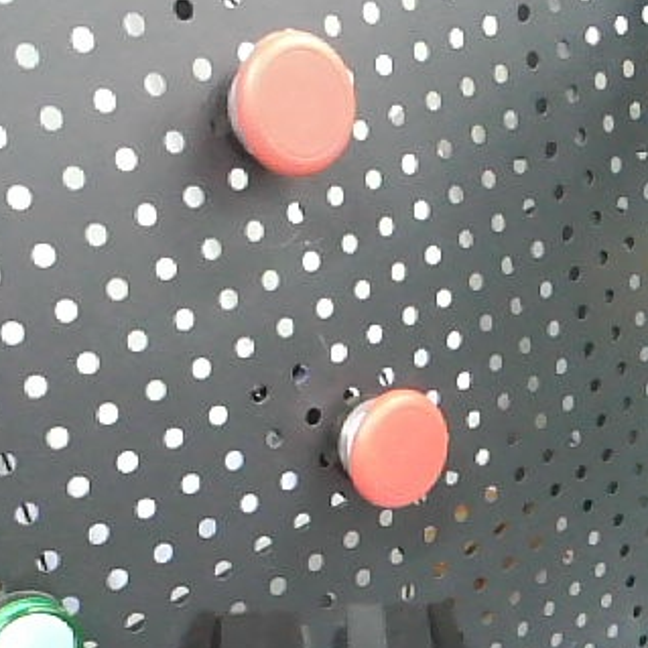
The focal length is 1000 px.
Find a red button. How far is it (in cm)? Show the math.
Position in the image: (291, 90)
Opposite edges: (249, 59), (342, 152)
Size in pixels = √((342 − 249)² + (152 − 59)²) = 132 px
Real size ≈ 3.7 cm
Distance = focal length × real size / size in pixels = 1000 × 3.7 / 132 = 28.0 cm
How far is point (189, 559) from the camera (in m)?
0.31
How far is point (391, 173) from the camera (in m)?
0.32
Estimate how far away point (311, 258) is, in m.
0.31
